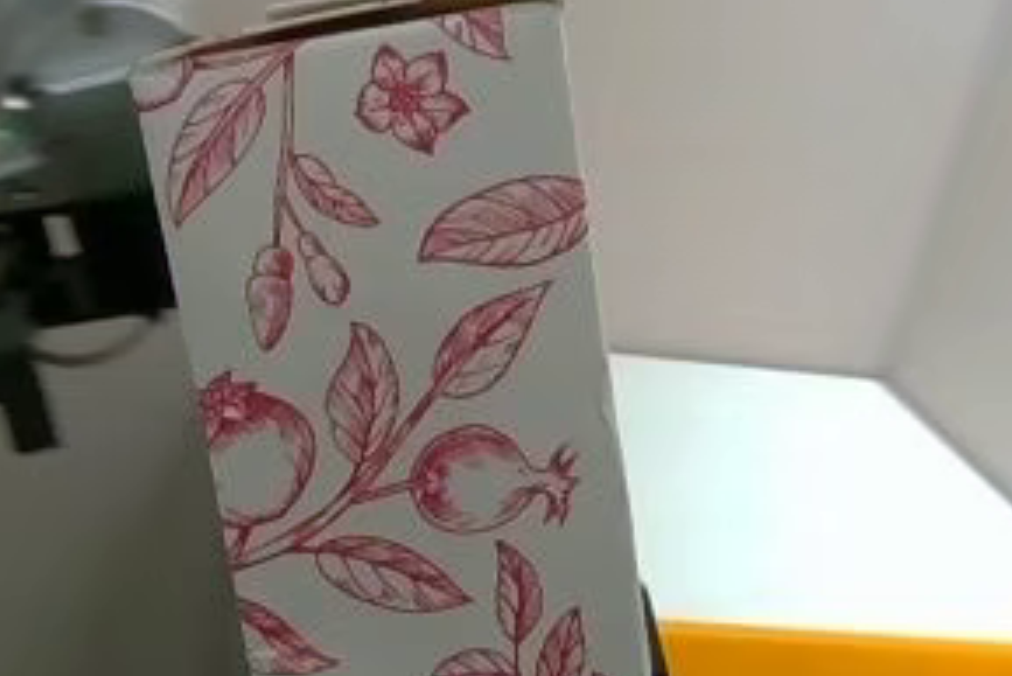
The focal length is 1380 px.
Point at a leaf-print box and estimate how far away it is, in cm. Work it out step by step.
Pixel: (362, 162)
Opposite edges: (217, 500), (616, 444)
Size in the image = sqrt((616 - 217)^2 + (500 - 444)^2) = 403 px
Physical size ≈ 3.9 cm
Depth = focal length * physical size / size in the image = 1380 * 3.9 / 403 = 13.4 cm
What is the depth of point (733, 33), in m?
0.938
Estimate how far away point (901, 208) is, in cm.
99.9
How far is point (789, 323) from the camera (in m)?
1.036
